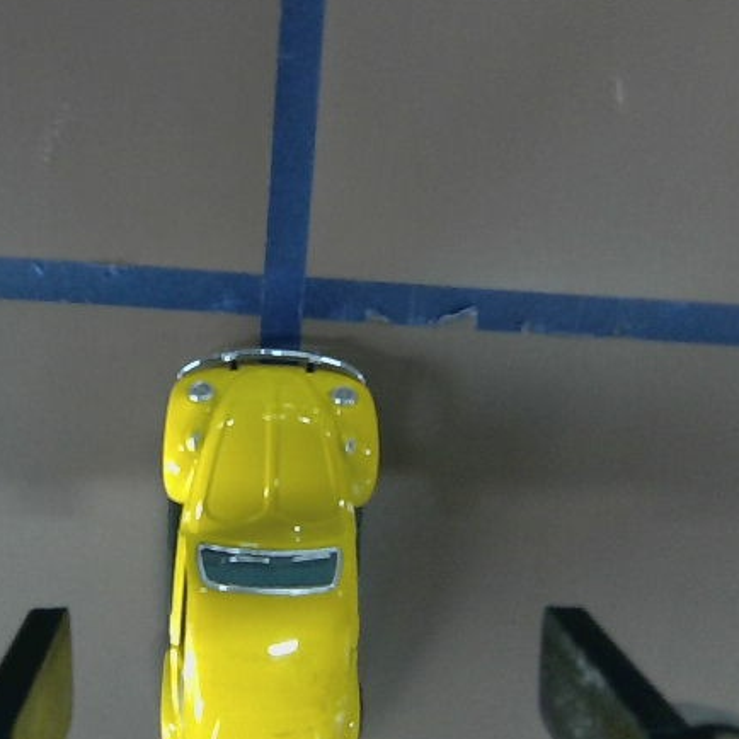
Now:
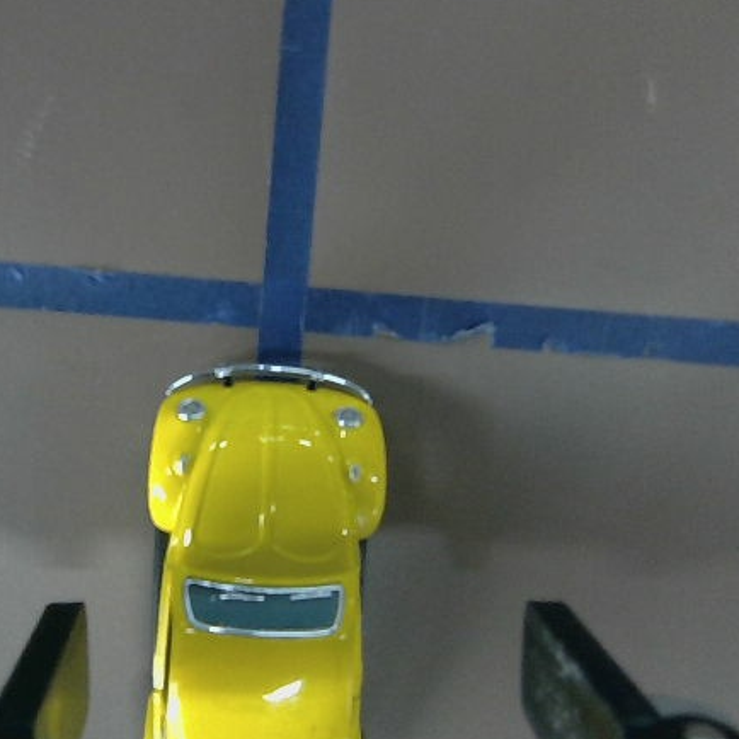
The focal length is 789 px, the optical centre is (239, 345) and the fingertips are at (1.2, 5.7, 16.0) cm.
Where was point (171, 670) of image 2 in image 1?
[186, 626]
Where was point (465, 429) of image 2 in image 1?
[451, 403]
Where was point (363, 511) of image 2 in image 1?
[358, 481]
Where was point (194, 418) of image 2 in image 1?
[204, 399]
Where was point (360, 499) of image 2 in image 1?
[355, 470]
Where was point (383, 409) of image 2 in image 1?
[376, 386]
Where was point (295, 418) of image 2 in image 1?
[295, 397]
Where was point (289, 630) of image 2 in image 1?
[291, 588]
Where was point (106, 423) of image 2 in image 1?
[122, 404]
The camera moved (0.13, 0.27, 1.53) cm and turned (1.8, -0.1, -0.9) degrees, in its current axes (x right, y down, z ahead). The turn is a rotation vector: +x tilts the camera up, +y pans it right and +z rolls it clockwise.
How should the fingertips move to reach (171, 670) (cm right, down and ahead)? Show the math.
Same point in image 1: (186, 626)
Lens distortion: small
Without the rotation = (186, 626) rotated by (-1.8, 0.1, 0.9) degrees = (182, 653)
Disparity in y = 653 - 670 = -17 px
Pixels from centre = 653 - 345 = 308 px
Depth = (focal length × move down - pixels from centre × move ahead) / disparity = (789 × 0.27 - 308 × 1.53) / (-17) = (213.03 - 471.24) / (-17) = -258.21 / (-17) = 15.2 cm
Right of the camera = (x - centre x) × depth / focal length = (171 - 239) × 15.2 / 789 = -1.3 cm
Down from the camera = (y - centre y) × depth / focal length = (670 - 345) × 15.2 / 789 = 6.3 cm
From the fingertips = (right, down, depth) - fingertips = (-1.3, 6.3, 15.2) - (1.2, 5.7, 16.0) = (-2.5, 0.6, -0.8) cm
Between the fingers? maybe
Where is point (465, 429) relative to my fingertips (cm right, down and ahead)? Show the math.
Same point in image 1: (451, 403)
Lens distortion: small
Without the rotation = (451, 403) rotated by (-1.8, 0.1, 0.9) degrees = (452, 431)
Disparity in x = 452 - 465 = -13 px
Pixels from centre = 452 - 239 = 213 px
Depth = (focal length × move right - pixels from centre × move ahead) / disparity = (789 × 0.13 - 213 × 1.53) / (-13) = (102.57 - 325.89) / (-13) = -223.32 / (-13) = 17.2 cm
Right of the camera = (x - centre x) × depth / focal length = (465 - 239) × 17.2 / 789 = 4.9 cm
Down from the camera = (y - centre y) × depth / focal length = (429 - 345) × 17.2 / 789 = 1.8 cm
From the fingertips = (right, down, depth) - fingertips = (4.9, 1.8, 17.2) - (1.2, 5.7, 16.0) = (3.7, -3.9, 1.2) cm
Between the fingers? no
